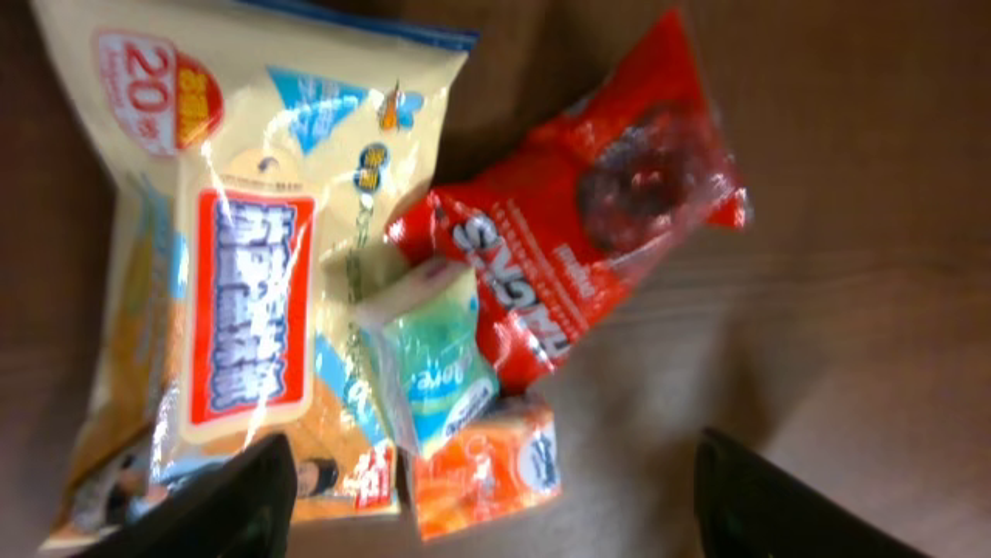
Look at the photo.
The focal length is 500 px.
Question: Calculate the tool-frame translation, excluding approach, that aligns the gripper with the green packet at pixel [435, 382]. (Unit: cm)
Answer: The gripper should go 2.4cm left and 5.3cm down.

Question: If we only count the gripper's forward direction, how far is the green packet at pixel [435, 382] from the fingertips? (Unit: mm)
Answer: Around 92mm to go.

